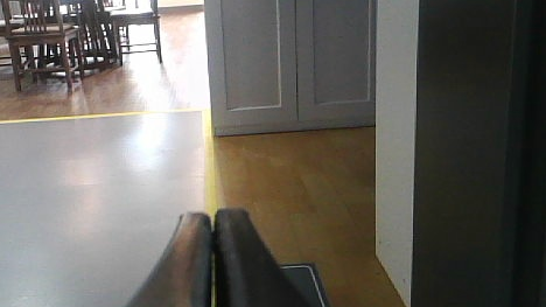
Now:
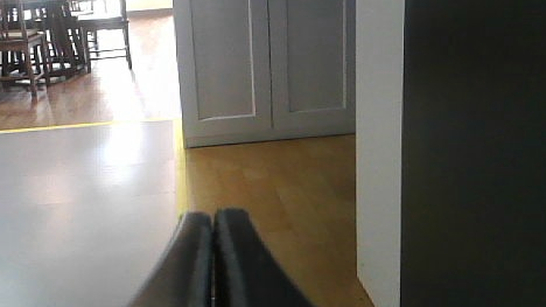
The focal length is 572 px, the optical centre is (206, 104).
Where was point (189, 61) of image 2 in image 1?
[218, 53]
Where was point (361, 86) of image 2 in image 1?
[380, 75]
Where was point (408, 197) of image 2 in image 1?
[419, 174]
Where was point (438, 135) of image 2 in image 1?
[444, 115]
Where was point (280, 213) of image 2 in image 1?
[303, 197]
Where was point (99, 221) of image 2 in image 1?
[133, 201]
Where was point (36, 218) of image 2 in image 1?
[74, 198]
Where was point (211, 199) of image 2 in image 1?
[238, 183]
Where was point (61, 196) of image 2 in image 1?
[97, 179]
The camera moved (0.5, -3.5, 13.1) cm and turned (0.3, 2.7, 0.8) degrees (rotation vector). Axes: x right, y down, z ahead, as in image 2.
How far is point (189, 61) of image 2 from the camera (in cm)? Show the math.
Same point in image 1: (218, 53)
Lens distortion: small
Corrected for the turn = (218, 53) rotated by (-0.3, -2.7, -0.8) degrees = (190, 56)
Shift in y = 56 - 61 = -5 px, too small to triangulate
Estimated depth ≈ 280.8 cm
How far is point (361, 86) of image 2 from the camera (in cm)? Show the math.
Same point in image 1: (380, 75)
Lens distortion: small
Corrected for the turn = (380, 75) rotated by (-0.3, -2.7, -0.8) degrees = (351, 76)
Shift in x = 351 - 361 = -10 px
Pixels from centre = 351 - 206 = 145 px
Depth = (focal length × move right - pixels from centre × move ahead) / shift = (572 × 0.5 - 145 × 13.1) / (-10) = (286 - 1899.5) / (-10) = -1613.5 / (-10) = 161.3 cm
